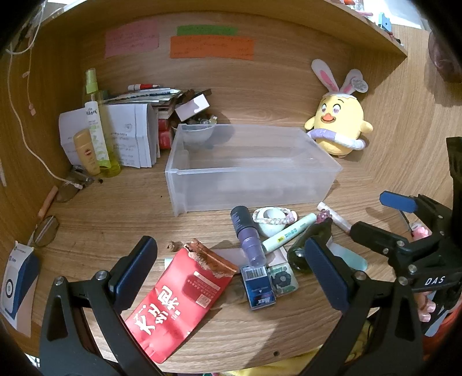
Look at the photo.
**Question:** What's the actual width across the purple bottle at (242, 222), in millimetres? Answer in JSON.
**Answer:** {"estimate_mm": 22}

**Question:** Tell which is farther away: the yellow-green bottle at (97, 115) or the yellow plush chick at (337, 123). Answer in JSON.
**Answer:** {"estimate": "yellow plush chick"}

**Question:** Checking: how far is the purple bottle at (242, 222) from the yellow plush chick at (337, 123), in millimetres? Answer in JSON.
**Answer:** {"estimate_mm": 355}

